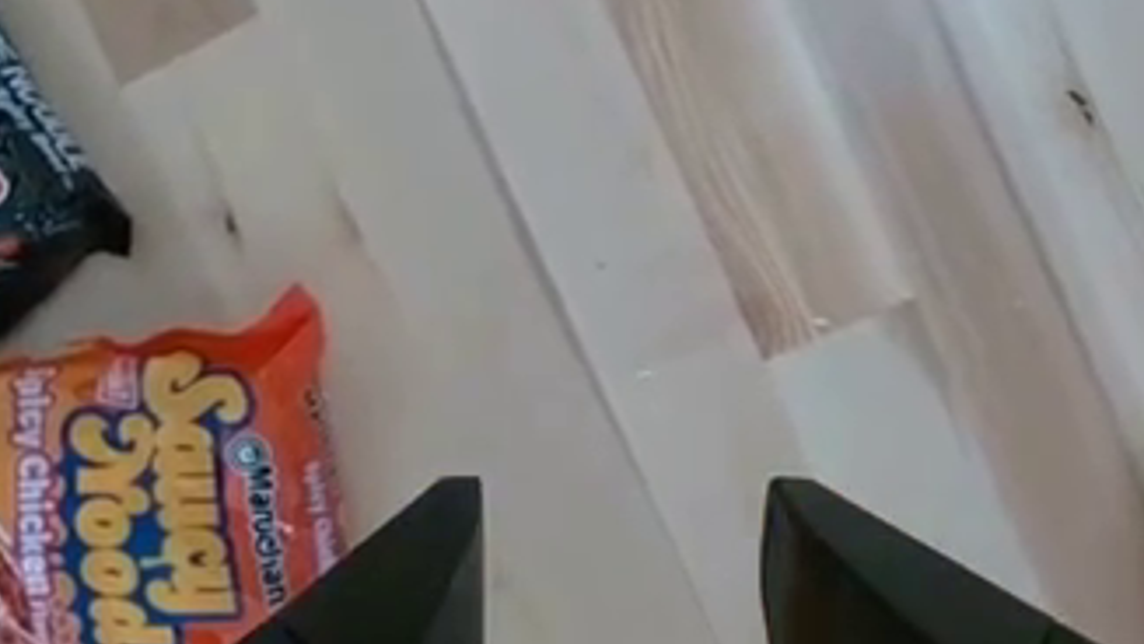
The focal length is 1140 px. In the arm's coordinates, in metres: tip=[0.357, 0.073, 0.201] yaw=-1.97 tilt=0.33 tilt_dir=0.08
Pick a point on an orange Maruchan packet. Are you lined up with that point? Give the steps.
Orange Maruchan packet: at (124, 456)
Going straight down, the gripper lands at: (680, 363)
Error right in the image ≈ -0.144 m
Error up in the image ≈ -0.024 m
Image right, in the arm's axes = (cos(yaw), sin(yaw)) = (cos(-1.97), sin(-1.97)) = (-0.389, -0.921)
Image up, in the arm's axes = (-sin(yaw), cos(yaw)) = (0.921, -0.389)
Move = error right × image right + error up × image up = -0.144 × (-0.389, -0.921) + (-0.024) × (0.921, -0.389) = (0.034, 0.142) m
Target = tip + move = (0.357, 0.073) + (0.034, 0.142) = (0.391, 0.215) m
Length of the move = √(0.034² + 0.142²) = 0.146 m
Lined up (within 0.02 m)? 0.146 ≥ 0.02, so no
